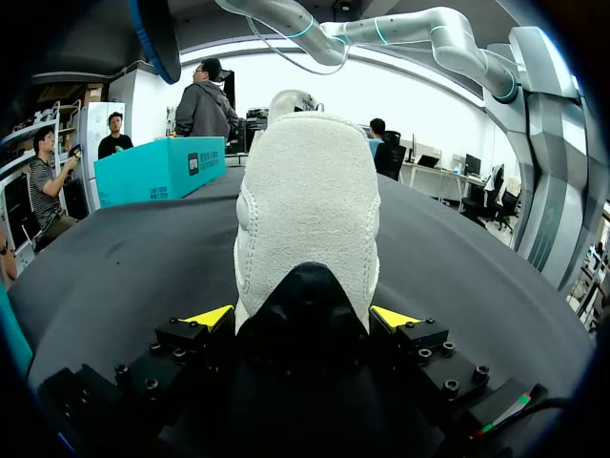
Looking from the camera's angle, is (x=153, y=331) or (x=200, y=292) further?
(x=200, y=292)

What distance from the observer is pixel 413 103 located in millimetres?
2621

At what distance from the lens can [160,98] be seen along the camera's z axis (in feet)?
7.485

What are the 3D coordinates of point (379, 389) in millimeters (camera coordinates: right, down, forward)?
(38, 77, 72)

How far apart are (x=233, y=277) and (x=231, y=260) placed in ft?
0.092

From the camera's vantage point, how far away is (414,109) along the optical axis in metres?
2.668

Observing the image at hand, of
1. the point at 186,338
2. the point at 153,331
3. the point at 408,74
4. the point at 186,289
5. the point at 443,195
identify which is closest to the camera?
the point at 186,338

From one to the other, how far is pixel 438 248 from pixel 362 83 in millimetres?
3416

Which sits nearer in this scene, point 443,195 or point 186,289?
point 186,289

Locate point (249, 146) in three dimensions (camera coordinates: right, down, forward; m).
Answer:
(-0.746, -1.198, 2.515)

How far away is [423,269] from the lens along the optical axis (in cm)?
18.3

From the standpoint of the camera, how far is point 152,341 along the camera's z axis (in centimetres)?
9.3

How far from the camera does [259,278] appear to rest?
0.242 feet

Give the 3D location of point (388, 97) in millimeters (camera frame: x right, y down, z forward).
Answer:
(1420, -2275, 2591)

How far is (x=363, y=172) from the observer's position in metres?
0.072

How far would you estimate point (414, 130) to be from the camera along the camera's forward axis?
9.338ft

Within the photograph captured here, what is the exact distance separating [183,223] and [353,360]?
0.288 metres

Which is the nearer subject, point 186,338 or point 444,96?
point 186,338

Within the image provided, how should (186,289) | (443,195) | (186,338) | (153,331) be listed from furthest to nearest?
(443,195), (186,289), (153,331), (186,338)

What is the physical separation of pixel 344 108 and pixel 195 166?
9.875ft

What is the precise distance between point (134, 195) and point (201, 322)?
1.498ft

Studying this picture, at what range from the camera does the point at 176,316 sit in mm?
118

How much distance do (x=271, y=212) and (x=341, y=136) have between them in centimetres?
3.9
